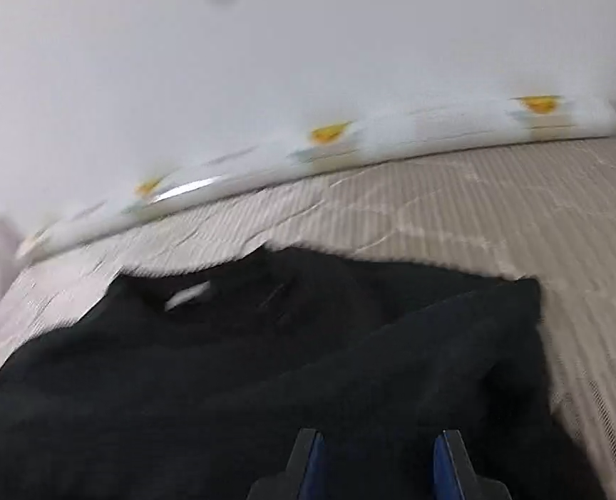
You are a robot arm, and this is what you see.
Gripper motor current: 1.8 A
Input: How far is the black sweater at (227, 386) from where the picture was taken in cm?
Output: I'd say 25.4 centimeters.
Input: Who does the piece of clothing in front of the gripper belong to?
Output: I can't tell from the photo who owns it.
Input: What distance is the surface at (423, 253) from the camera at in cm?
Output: Roughly 34.4 centimeters from the viewpoint.
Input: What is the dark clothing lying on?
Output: A pale, ribbed fabric surface
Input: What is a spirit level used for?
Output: It checks whether a surface is perfectly horizontal or vertical.
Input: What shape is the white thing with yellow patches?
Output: Long and rounded, like a tube
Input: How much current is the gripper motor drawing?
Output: 1.8 A
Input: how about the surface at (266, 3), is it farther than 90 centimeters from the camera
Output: No
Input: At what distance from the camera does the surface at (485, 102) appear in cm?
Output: The surface at (485, 102) sits about 45.6 centimeters away.
